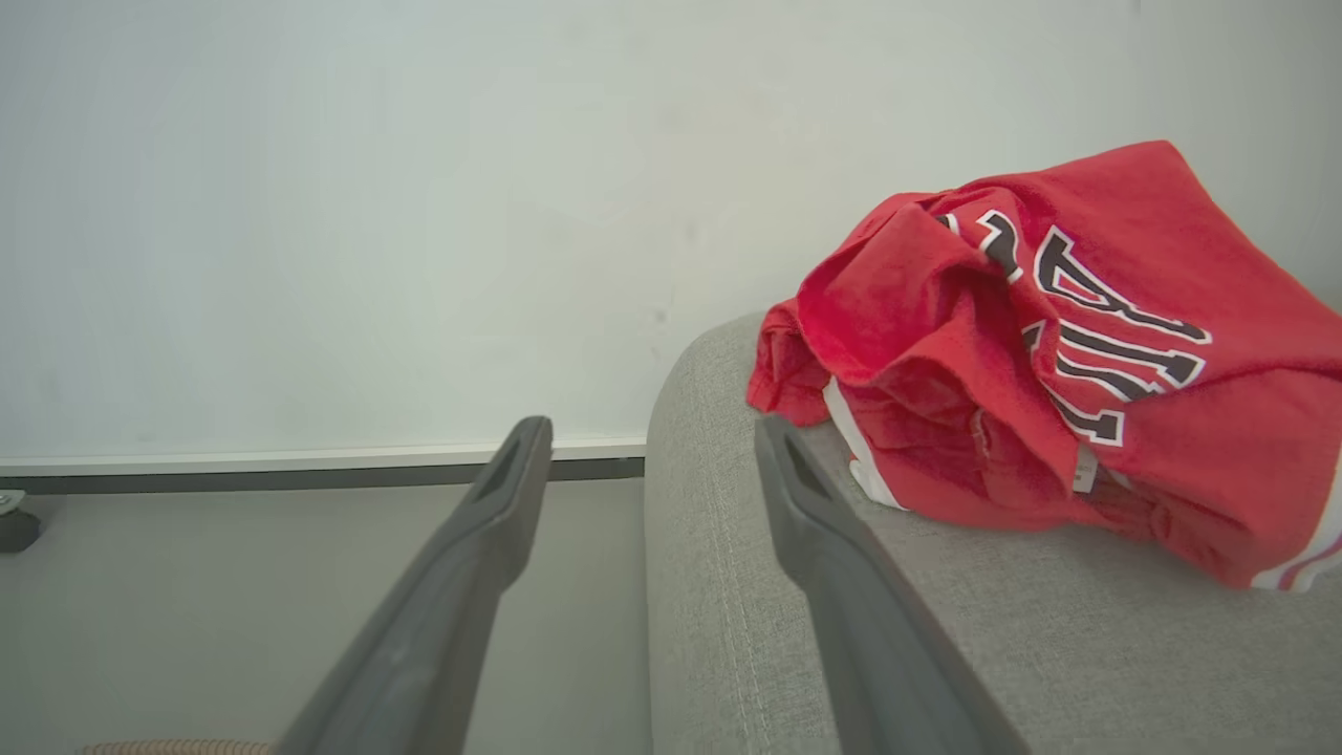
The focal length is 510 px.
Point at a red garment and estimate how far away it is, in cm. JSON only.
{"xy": [1045, 310], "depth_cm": 17.8}
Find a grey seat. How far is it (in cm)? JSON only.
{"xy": [1125, 656], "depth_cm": 17.5}
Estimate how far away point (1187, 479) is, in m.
0.161
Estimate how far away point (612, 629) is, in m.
0.562
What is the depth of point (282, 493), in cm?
70.9
